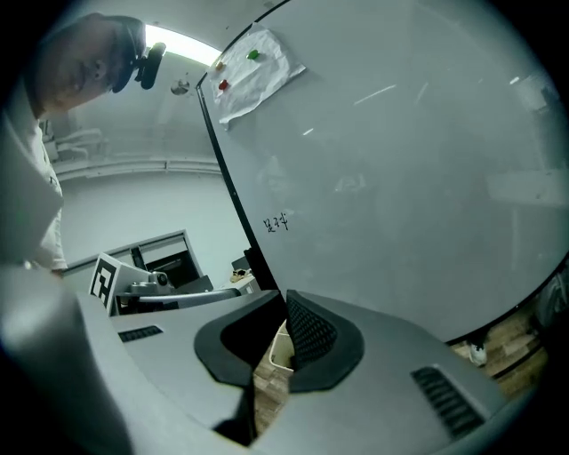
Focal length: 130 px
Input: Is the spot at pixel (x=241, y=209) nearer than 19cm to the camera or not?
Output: No.
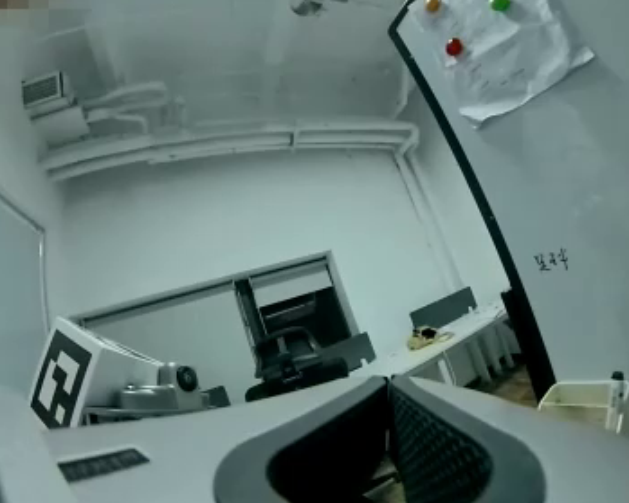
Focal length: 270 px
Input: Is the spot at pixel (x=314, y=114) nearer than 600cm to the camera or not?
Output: Yes.
